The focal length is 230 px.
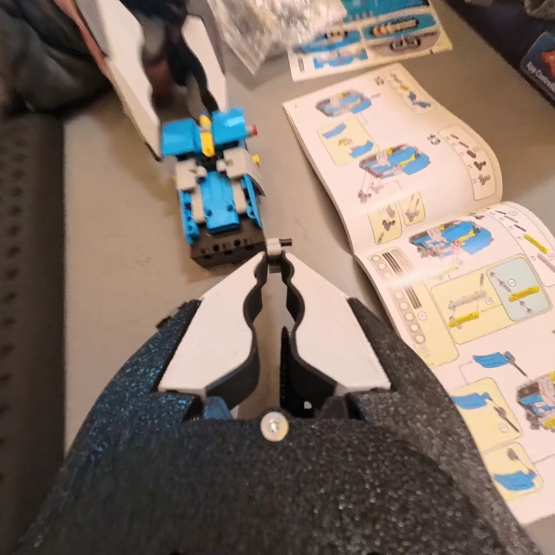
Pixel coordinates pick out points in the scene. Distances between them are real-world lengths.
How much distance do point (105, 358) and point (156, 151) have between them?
17.4 cm

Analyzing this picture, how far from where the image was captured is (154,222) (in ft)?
0.73

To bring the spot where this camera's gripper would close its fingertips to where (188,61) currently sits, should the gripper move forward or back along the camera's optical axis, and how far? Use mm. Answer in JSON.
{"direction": "forward", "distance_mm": 50}

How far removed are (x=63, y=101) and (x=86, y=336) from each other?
0.27 meters

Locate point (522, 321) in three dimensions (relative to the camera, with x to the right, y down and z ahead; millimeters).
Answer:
(166, 30, 158)

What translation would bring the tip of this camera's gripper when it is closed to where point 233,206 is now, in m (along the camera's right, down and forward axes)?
(-0.031, -0.036, 0.017)

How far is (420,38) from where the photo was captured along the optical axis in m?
0.25

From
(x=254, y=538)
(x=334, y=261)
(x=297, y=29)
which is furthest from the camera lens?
(x=297, y=29)

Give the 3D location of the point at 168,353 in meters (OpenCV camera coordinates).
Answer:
(-0.034, 0.024, 0.072)

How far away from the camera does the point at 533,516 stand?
134 millimetres

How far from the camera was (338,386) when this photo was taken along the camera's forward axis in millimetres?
63

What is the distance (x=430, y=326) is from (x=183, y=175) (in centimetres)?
21.0

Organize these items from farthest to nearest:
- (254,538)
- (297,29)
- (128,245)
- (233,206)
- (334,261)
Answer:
(297,29), (128,245), (334,261), (233,206), (254,538)

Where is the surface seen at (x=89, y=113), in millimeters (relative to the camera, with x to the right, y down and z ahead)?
(-223, -194, 276)

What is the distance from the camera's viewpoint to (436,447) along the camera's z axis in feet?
0.17

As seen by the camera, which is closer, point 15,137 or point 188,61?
point 188,61

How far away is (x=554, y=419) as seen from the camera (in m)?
0.14

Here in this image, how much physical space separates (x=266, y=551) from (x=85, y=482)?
38 millimetres

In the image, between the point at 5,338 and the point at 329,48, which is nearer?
the point at 5,338

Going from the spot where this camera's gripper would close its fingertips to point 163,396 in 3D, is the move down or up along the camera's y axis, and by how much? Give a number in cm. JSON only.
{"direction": "down", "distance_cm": 4.6}

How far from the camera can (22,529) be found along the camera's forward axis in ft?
0.48

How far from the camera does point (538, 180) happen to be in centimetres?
19.4

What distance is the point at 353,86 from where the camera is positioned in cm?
24.1

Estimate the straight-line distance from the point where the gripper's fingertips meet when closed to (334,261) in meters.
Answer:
0.06

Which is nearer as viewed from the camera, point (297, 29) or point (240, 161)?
point (240, 161)

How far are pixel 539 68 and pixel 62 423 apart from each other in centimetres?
50.0

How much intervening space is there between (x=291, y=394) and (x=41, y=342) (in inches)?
7.97
